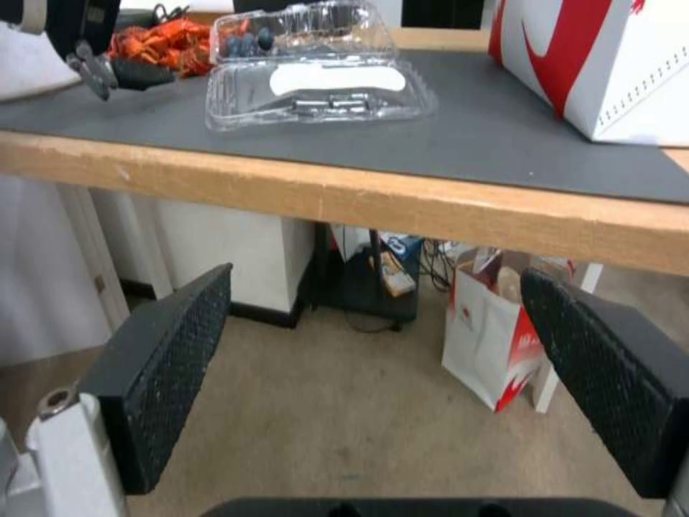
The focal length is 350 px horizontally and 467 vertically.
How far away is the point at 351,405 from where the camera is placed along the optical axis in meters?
1.099

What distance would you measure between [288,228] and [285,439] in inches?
19.29

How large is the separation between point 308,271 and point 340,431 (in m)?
0.486

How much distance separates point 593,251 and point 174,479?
1.056 metres

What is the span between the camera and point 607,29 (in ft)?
0.811

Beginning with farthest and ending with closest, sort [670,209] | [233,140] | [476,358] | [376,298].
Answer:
[376,298] → [476,358] → [233,140] → [670,209]

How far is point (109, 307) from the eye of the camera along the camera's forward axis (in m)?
1.209

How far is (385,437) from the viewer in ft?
3.393

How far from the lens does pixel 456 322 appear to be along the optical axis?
3.449 feet

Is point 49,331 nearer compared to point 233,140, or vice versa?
point 233,140

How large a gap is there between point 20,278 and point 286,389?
85.4 centimetres

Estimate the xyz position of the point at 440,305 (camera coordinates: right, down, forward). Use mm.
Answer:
(366, 128, 1340)

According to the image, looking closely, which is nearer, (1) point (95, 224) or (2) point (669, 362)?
(2) point (669, 362)

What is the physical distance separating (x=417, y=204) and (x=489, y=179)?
0.168ft

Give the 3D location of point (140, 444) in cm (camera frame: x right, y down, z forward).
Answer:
(-3.9, 2.6, 6.5)

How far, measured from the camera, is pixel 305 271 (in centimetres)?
135.2

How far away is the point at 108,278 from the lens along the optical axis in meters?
1.191

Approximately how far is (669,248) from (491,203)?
0.095 metres

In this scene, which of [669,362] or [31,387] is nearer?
[669,362]

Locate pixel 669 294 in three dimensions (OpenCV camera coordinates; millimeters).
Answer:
(1271, 96, 1349)

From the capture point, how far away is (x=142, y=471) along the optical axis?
0.217 ft

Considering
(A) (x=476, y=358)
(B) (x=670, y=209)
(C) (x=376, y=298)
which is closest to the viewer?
(B) (x=670, y=209)

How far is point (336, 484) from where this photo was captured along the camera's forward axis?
951mm
